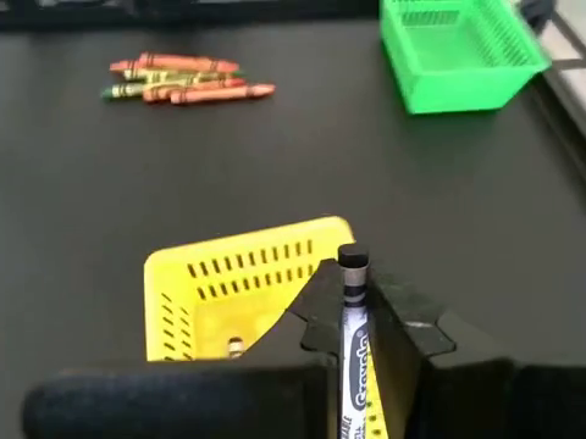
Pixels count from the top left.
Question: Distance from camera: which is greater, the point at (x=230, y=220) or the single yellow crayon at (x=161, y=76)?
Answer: The farther one is the single yellow crayon at (x=161, y=76).

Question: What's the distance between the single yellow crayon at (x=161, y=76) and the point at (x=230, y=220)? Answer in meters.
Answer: It comes to 0.173 m.

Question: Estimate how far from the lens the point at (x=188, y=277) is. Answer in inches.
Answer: Looks like 9.2 in.

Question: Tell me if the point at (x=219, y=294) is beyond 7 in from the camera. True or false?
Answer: True.

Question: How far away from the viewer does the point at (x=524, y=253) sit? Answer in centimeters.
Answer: It's roughly 27.9 cm from the lens.

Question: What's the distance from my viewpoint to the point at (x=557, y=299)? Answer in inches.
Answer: I'd say 10.2 in.

